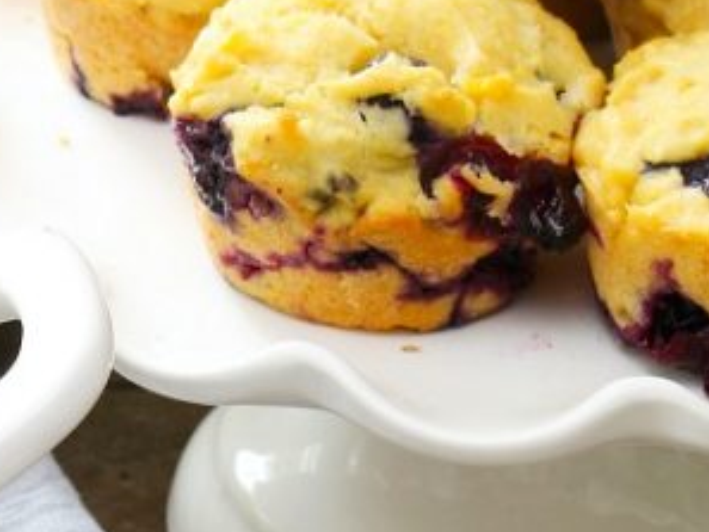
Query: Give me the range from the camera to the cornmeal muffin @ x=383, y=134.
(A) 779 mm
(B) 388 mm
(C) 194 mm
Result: A
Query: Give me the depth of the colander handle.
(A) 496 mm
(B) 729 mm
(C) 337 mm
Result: B
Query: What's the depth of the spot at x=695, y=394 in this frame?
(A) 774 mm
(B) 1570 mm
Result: A
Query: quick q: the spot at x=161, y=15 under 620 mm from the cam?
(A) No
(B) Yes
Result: A
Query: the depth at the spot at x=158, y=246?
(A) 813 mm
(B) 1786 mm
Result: A
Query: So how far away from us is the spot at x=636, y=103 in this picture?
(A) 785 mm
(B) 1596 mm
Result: A
